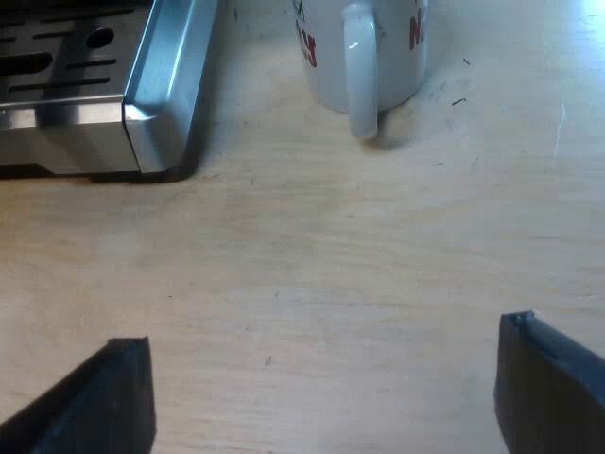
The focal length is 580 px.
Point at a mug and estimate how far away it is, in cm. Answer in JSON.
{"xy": [326, 57], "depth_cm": 33.9}
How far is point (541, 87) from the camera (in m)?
0.36
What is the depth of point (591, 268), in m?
0.29
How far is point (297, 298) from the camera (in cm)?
31.0
